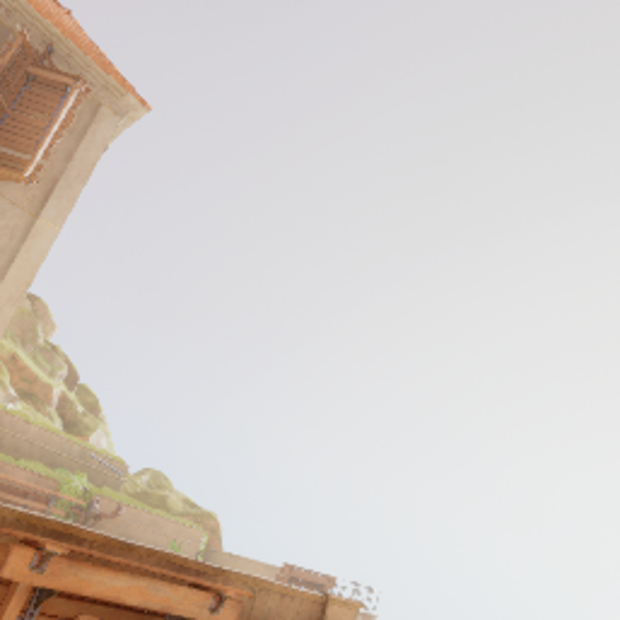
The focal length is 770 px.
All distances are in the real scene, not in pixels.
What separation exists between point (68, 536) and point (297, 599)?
314 centimetres

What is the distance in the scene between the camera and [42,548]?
8.77 metres

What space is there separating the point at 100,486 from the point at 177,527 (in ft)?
10.7

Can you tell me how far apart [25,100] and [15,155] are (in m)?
1.46

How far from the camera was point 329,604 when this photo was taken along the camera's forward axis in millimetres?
11105

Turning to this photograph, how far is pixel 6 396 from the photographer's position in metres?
33.2

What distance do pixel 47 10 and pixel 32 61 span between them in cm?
195

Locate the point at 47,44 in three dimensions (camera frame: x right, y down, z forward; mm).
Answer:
(-6577, -7165, 22495)

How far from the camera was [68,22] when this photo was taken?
2455cm

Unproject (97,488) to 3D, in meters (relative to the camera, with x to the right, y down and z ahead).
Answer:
(-6.86, 6.16, 29.92)

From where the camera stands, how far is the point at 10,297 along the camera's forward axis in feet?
72.3

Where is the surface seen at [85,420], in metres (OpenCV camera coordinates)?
(-9.97, 5.18, 40.97)

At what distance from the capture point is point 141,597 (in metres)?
9.32

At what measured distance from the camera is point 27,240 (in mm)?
22290

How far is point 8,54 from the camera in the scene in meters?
20.9

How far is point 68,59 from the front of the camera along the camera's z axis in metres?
23.0
